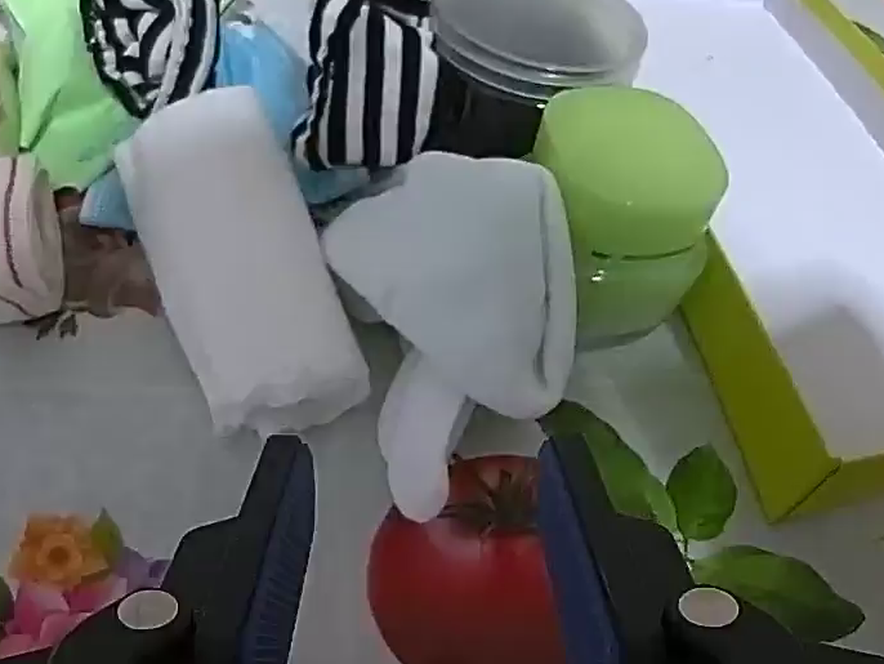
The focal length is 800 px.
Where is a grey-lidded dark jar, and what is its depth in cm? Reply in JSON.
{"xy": [532, 48], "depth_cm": 22.5}
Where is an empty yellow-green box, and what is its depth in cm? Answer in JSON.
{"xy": [797, 422], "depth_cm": 18.0}
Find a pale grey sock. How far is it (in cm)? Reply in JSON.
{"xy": [487, 267], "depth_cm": 18.6}
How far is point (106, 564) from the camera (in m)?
0.17
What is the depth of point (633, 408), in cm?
21.5
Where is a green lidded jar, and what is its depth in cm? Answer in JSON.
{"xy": [635, 203], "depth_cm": 18.7}
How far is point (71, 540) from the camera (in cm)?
16.8
